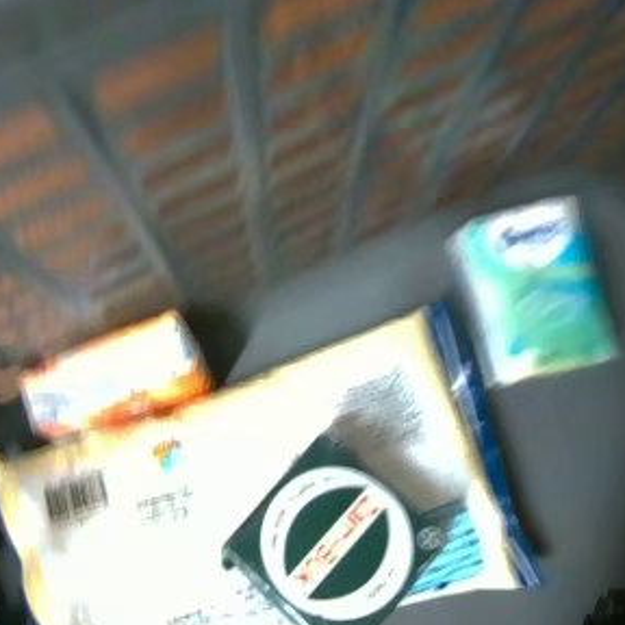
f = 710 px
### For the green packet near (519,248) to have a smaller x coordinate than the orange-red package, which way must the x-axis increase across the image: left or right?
left

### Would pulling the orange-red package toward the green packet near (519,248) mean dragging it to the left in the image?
no

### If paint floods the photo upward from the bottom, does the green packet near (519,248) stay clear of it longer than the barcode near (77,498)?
yes

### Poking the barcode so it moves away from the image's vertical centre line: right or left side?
right

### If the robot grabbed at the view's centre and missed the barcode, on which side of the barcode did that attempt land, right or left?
right

